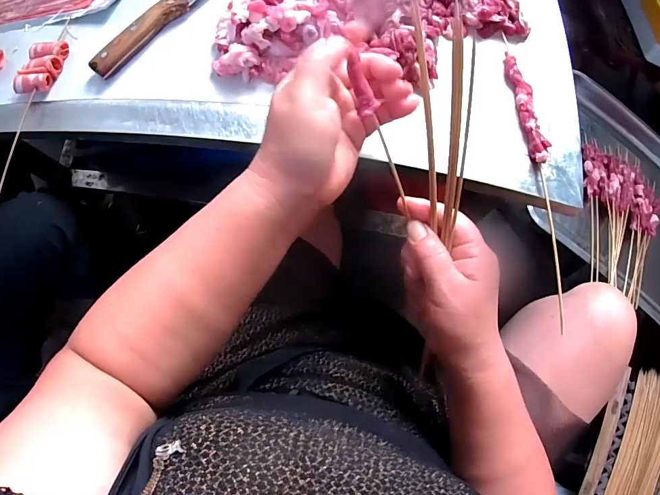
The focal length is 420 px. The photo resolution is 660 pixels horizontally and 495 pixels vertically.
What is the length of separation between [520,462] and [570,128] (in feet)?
1.01

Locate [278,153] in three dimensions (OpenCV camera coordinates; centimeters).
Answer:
(-3.1, -5.8, 24.8)

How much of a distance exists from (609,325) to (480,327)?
0.18m

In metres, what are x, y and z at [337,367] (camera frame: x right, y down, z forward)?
(0.008, 0.116, 0.391)

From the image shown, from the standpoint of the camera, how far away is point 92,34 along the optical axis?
37.8 centimetres

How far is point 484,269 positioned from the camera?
29.5 cm

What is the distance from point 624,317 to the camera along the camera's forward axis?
0.34 m

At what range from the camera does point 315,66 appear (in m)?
0.24

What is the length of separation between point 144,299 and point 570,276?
944 mm

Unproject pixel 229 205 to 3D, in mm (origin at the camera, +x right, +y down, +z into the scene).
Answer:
(-64, -27, 260)

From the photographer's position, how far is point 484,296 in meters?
0.29

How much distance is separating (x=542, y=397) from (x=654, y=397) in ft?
1.52

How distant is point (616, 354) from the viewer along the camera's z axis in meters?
0.33

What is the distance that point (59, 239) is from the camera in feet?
1.26

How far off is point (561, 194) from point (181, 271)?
322 mm

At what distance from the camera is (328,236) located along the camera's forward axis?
0.55 meters

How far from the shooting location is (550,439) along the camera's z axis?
1.083ft

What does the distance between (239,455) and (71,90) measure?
15.67 inches
